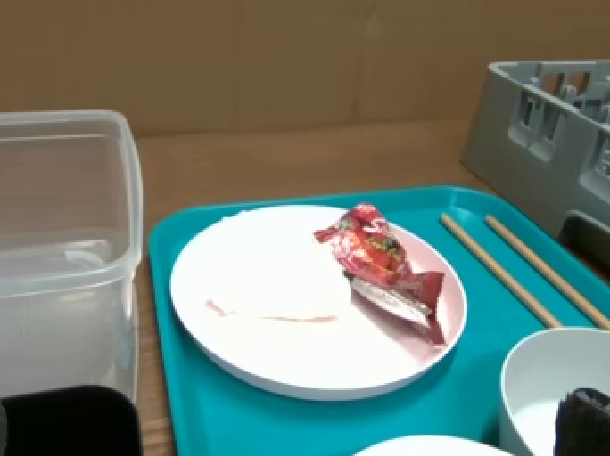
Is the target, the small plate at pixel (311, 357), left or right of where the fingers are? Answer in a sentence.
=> The side of the gripper that the small plate at pixel (311, 357) is on is the right.
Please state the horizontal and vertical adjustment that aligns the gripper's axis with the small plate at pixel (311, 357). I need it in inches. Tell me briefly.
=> Shift 0.6 inches right and 6.0 inches down.
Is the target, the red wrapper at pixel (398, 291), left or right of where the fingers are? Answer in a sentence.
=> The side of the gripper that the red wrapper at pixel (398, 291) is on is the right.
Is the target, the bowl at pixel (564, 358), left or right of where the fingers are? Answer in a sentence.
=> The side of the gripper that the bowl at pixel (564, 358) is on is the right.
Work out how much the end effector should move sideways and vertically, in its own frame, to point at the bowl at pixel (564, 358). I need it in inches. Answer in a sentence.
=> It's 5.8 inches right and 5.3 inches down in the gripper's frame.
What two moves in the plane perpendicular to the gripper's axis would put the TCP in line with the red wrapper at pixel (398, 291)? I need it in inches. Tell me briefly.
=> Go 2.7 inches right and 5.0 inches down.
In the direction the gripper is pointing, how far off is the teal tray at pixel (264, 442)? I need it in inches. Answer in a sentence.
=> The forward distance from the fingertips along the approach axis to the teal tray at pixel (264, 442) is 5.3 inches.
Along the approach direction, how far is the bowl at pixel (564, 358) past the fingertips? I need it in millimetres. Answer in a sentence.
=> The bowl at pixel (564, 358) lies ahead of the gripper tips, along the gripper axis, by 167 millimetres.
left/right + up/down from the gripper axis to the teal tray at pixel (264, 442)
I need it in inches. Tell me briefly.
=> Move the gripper 0.4 inches left and 6.3 inches down.
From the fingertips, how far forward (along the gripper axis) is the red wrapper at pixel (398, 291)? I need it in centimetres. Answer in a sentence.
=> Moving straight along its axis, the tool tip reaches the level of the red wrapper at pixel (398, 291) after 22.1 centimetres.
